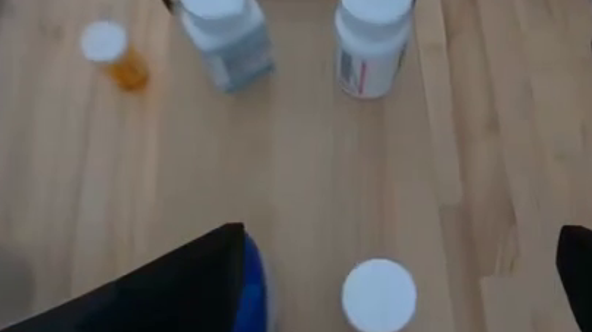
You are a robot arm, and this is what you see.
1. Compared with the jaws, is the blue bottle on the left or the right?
I'm going with left.
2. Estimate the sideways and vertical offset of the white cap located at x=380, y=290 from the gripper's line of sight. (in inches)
The offset is 0.2 inches left and 3.4 inches down.
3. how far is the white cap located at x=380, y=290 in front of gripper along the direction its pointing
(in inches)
That'd be 4.3 inches.
